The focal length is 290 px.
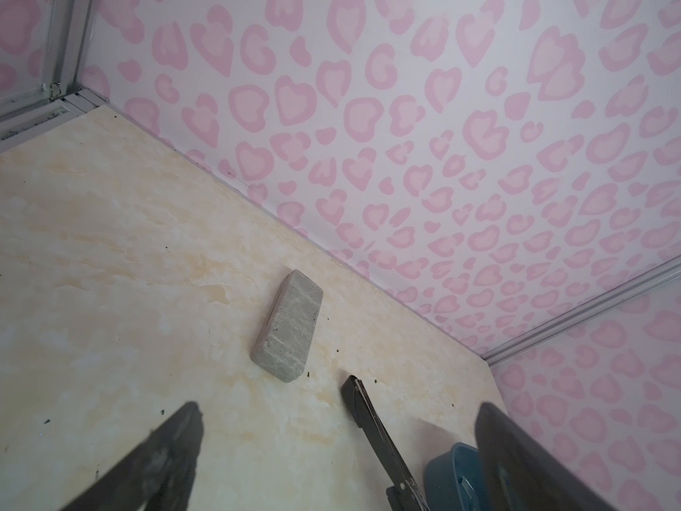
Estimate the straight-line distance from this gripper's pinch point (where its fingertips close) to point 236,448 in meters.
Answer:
0.271

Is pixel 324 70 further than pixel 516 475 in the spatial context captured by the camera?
Yes

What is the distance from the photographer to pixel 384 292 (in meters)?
0.766

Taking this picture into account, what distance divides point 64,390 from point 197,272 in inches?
6.95

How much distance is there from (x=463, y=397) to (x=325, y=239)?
18.79 inches

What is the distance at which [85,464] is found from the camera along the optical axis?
0.222m

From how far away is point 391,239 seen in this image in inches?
26.19

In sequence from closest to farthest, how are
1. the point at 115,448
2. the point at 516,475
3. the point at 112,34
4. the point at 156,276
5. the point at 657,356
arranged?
the point at 516,475
the point at 115,448
the point at 156,276
the point at 112,34
the point at 657,356

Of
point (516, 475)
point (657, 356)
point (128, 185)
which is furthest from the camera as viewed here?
point (657, 356)

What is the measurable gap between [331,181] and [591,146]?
1.641 ft

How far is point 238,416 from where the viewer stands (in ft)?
1.049

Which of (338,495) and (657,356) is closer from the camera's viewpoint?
(338,495)

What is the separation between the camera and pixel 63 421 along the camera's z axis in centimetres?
22.6

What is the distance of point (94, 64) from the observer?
0.444 metres

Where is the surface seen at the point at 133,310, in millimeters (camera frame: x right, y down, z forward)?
(-225, 55, 307)

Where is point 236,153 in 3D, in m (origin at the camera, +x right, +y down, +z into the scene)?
(-0.197, -0.180, 0.534)

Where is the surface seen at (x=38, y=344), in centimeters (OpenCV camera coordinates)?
(-26.0, 7.2, 24.1)

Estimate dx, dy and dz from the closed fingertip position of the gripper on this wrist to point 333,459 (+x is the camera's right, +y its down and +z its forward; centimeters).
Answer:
(-0.8, 19.3, 27.3)

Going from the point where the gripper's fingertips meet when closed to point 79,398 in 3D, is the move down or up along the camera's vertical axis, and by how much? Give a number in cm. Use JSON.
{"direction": "down", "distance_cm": 6.3}

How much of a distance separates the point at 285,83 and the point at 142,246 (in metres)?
0.319

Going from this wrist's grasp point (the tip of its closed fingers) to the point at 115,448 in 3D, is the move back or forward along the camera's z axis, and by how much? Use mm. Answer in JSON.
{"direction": "forward", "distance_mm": 144}

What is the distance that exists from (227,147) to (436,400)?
2.068ft

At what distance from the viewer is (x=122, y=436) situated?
24.5 cm

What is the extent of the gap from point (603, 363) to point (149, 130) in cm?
114.1

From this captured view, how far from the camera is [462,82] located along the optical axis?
480mm

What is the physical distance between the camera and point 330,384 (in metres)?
0.435
